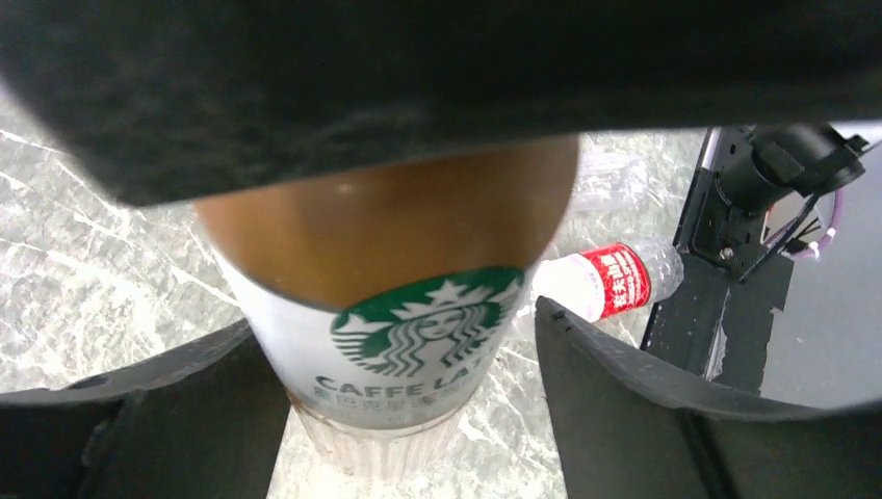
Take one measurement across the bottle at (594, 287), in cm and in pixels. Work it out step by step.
Physical size: about 6.1 cm
Opposite edges: (585, 252), (602, 318)
Size in the image = sqrt((602 - 585)^2 + (318 - 252)^2) = 68 px
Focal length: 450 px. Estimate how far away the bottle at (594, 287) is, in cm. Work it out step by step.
Distance from the camera = focal length * physical size / size in the image = 450 * 6.1 / 68 = 40.4 cm
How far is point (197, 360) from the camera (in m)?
0.088
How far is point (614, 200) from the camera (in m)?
0.488
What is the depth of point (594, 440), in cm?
9.0
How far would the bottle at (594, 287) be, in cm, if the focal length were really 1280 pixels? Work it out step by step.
Distance from the camera = focal length * physical size / size in the image = 1280 * 6.1 / 68 = 114.8 cm
